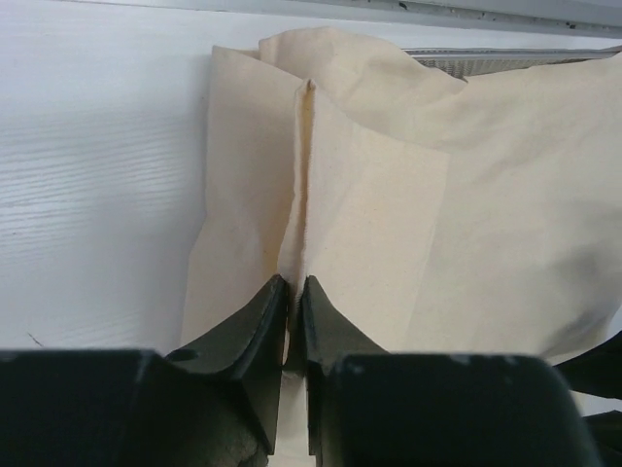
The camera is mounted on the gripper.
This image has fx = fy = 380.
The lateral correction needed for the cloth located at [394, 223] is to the right.
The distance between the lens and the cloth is 23.6 cm.
